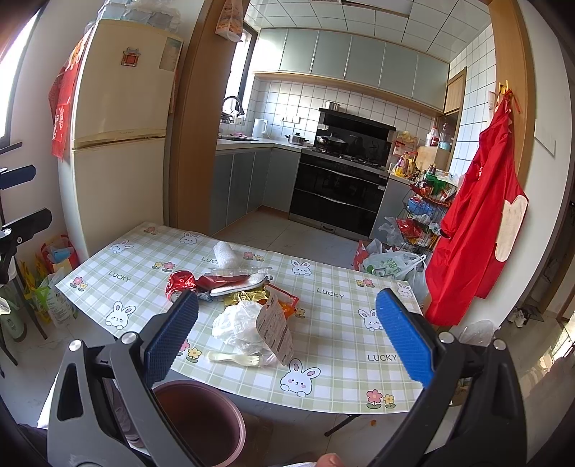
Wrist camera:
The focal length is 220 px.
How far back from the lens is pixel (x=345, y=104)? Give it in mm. 2319 mm
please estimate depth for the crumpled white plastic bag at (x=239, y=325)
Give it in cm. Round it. 42 cm
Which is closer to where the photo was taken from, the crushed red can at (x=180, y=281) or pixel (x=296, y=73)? the crushed red can at (x=180, y=281)
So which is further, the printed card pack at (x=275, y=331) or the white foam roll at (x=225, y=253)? the white foam roll
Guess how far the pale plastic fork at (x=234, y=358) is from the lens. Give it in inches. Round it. 16 in
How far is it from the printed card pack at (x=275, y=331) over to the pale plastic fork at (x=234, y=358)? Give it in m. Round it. 0.12 m
